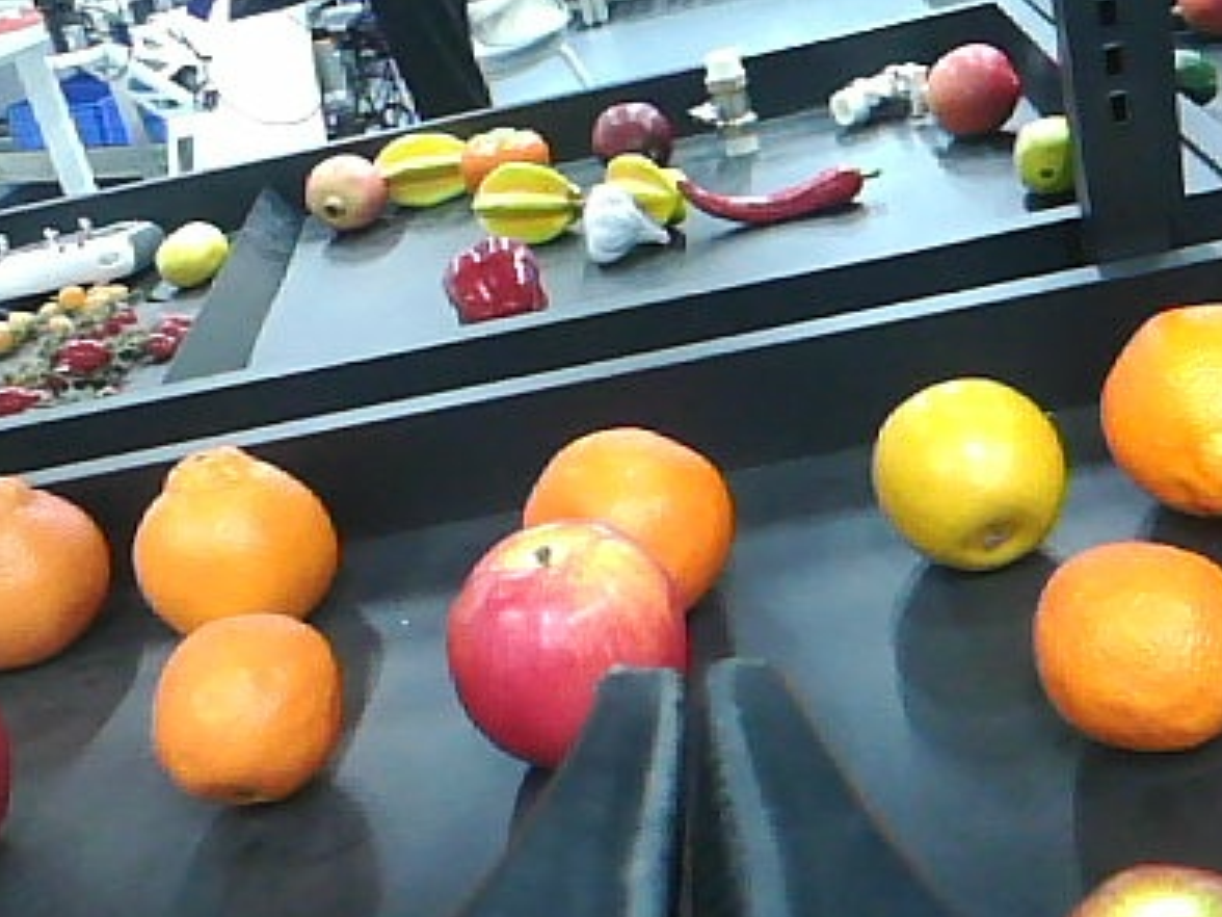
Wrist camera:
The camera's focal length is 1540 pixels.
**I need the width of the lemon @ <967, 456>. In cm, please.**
Something like 8.3 cm.

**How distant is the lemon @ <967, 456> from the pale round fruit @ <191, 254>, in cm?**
It comes to 99.1 cm.

